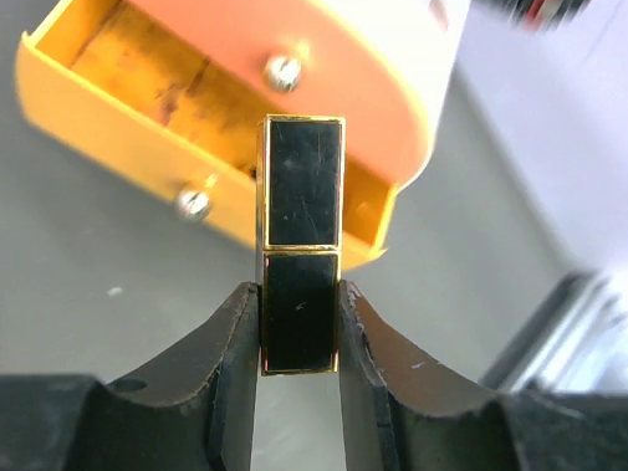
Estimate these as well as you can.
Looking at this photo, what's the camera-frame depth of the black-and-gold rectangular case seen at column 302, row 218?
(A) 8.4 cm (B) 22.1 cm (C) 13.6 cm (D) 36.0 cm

(C) 13.6 cm

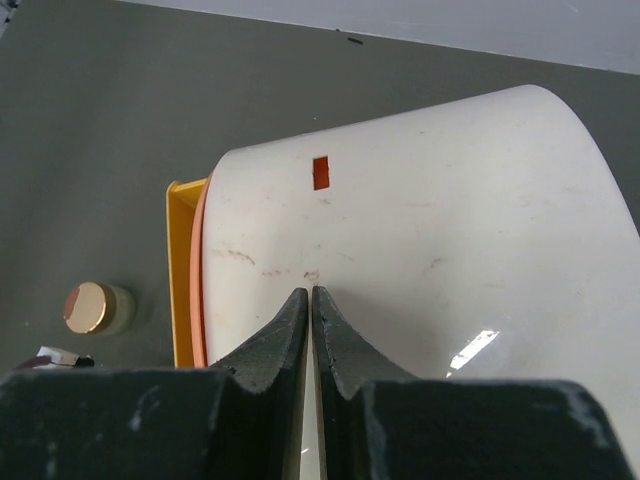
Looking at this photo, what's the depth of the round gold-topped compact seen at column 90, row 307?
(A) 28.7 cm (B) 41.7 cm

(B) 41.7 cm

